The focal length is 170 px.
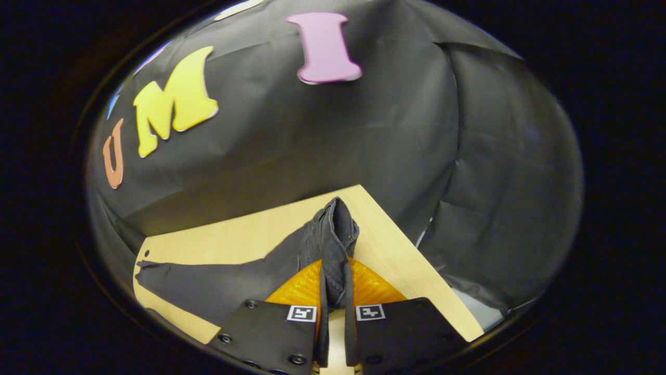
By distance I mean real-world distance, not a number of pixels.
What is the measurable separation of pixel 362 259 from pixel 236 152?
39.2 cm

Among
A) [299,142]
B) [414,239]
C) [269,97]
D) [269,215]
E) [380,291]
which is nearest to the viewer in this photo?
[380,291]

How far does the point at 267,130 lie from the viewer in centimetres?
34.1

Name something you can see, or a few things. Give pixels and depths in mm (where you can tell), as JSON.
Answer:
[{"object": "dark jeans", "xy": [228, 287]}, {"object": "wooden table", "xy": [244, 234], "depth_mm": 415}]

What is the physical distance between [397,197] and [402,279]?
34.6 cm

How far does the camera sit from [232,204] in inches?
17.26

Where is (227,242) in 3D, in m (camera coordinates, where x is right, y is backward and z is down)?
(-0.309, -0.390, 0.167)

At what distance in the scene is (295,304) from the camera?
0.227 ft

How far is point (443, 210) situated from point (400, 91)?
522 mm

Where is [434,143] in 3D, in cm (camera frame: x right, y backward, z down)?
(31.0, -42.6, -16.9)

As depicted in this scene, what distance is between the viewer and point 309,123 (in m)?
0.36

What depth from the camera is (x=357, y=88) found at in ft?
1.06

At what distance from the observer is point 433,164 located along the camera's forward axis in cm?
46.8

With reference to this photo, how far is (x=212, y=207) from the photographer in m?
0.42

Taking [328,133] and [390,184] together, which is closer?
[328,133]

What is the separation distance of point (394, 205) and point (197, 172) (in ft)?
2.06

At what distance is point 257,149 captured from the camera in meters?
0.36

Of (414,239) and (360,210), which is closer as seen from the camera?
(360,210)
